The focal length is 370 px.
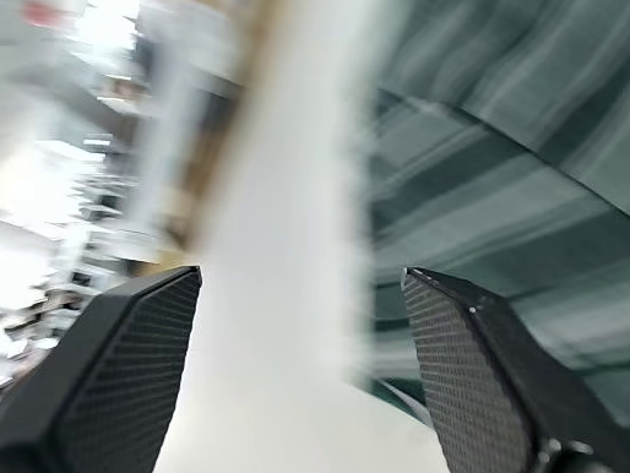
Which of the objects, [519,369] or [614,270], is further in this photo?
[614,270]

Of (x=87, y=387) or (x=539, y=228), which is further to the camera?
(x=539, y=228)

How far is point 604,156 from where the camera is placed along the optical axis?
0.392 feet

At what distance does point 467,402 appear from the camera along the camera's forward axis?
0.215 ft

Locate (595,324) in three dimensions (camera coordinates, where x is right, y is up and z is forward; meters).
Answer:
(0.082, -0.026, 0.108)

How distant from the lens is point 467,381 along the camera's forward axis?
65mm

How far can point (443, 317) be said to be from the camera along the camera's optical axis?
75 mm

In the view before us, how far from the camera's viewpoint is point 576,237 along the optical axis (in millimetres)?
121

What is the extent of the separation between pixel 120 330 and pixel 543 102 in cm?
16.4

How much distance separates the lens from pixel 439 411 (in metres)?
0.082

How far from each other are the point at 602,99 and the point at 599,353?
0.083 metres

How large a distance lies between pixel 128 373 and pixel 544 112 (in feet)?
0.534

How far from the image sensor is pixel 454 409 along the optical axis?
0.236 feet

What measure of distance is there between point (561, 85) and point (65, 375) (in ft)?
0.574

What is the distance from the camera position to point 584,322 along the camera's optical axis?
11.1cm

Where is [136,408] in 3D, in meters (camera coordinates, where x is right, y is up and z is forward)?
(-0.032, -0.031, 0.065)

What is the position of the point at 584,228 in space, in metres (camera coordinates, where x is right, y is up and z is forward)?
(0.086, 0.002, 0.120)

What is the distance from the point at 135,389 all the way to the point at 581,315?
0.123 metres

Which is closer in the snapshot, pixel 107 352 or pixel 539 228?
pixel 107 352

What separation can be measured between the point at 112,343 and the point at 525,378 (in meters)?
0.065

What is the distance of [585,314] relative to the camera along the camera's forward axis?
0.111m
